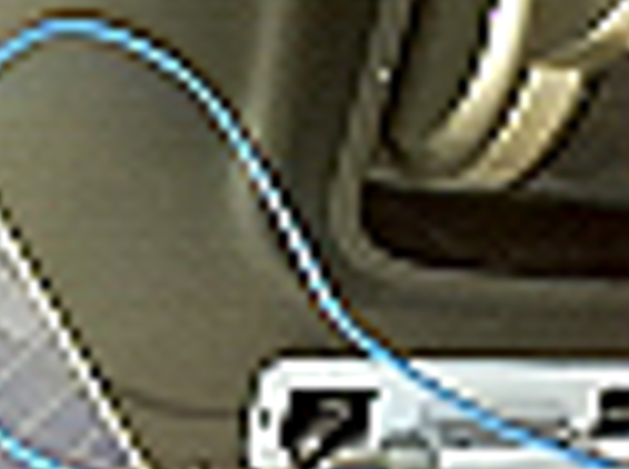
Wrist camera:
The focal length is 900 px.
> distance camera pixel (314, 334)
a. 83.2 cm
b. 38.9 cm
b
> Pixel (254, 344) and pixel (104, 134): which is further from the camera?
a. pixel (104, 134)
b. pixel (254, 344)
b
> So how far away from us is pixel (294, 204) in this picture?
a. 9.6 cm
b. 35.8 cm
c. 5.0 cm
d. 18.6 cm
b
